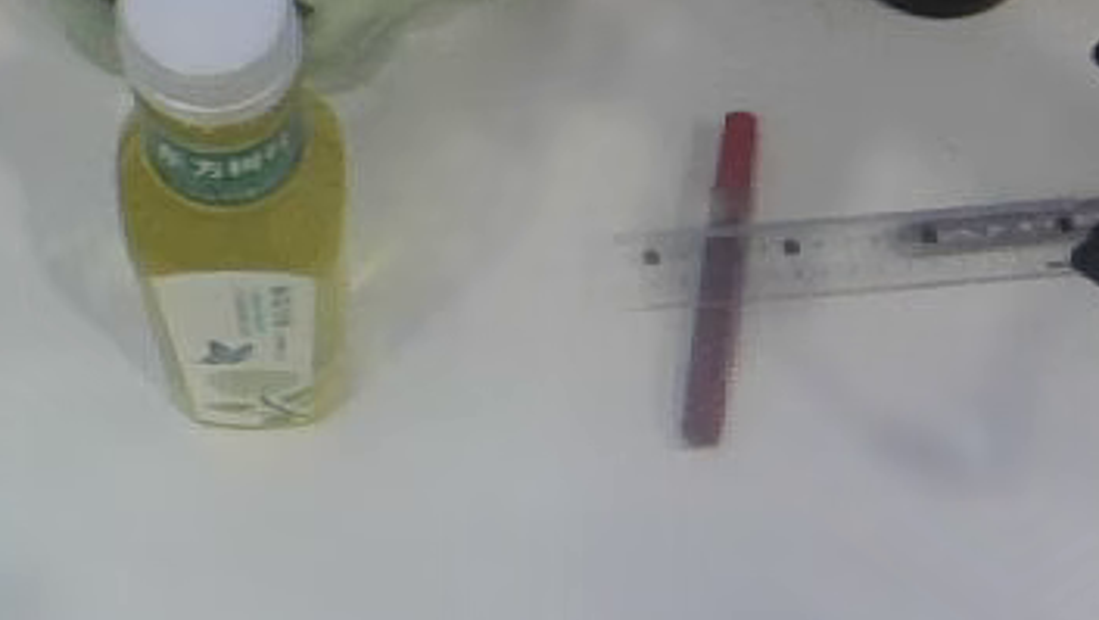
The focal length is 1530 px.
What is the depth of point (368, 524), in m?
0.510
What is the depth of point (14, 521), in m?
0.504
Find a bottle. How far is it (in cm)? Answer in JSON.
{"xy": [231, 157], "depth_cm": 36.4}
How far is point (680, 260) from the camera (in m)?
0.547
